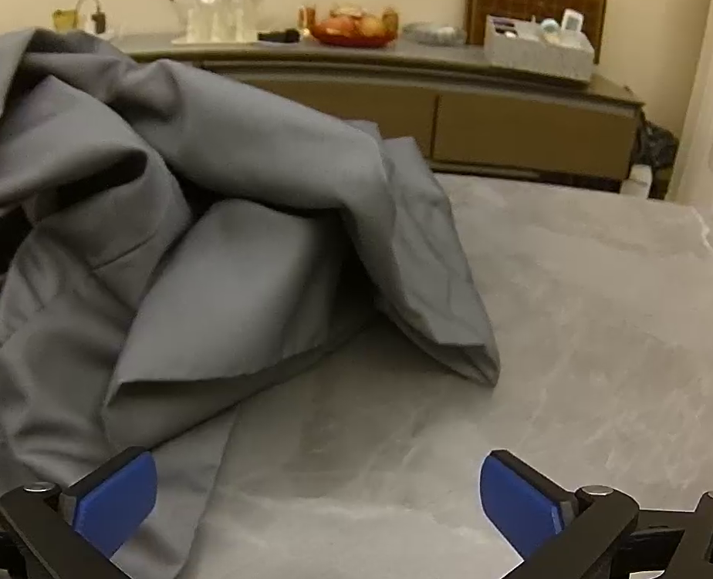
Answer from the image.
* **viewer distance to pixel x=210, y=454:** 27.8 centimeters
* **pixel x=152, y=90 z distance from camera:** 30.9 centimeters
* **depth at pixel x=595, y=323:** 42.4 centimeters
* **pixel x=253, y=496 depth value:** 27.6 centimeters
